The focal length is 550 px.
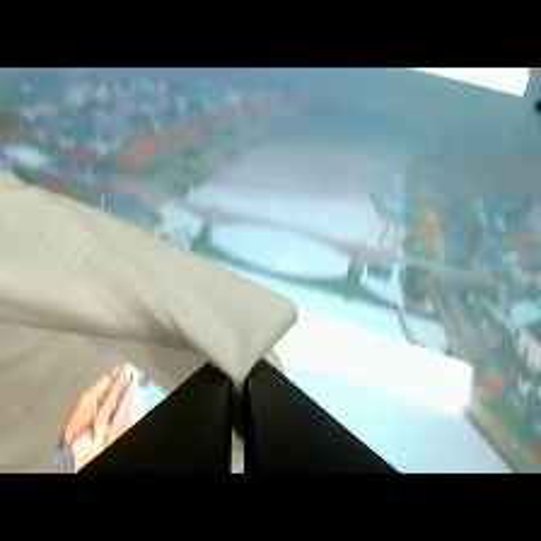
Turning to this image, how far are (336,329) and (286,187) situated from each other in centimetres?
17.7

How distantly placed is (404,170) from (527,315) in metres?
0.206

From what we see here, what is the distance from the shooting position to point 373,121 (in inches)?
26.01

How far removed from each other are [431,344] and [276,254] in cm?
18.0

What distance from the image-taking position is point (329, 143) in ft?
2.124

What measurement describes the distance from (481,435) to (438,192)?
10.59 inches

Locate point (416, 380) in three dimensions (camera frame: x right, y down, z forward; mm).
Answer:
(175, 78, 532)

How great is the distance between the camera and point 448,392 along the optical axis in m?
0.528

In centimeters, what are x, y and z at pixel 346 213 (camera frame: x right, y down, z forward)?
(12.3, -9.5, 60.9)

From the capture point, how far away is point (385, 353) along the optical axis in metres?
0.543

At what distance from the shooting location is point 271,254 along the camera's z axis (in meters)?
0.588

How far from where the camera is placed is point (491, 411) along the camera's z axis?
20.53 inches

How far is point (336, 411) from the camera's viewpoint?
0.517 metres

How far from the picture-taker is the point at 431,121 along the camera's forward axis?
661mm

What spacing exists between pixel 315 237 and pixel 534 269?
23.1 centimetres

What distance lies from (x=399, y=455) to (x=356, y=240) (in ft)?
0.740

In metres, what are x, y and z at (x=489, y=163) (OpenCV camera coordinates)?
(0.291, -0.157, 0.637)

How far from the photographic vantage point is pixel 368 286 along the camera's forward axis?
0.573 metres
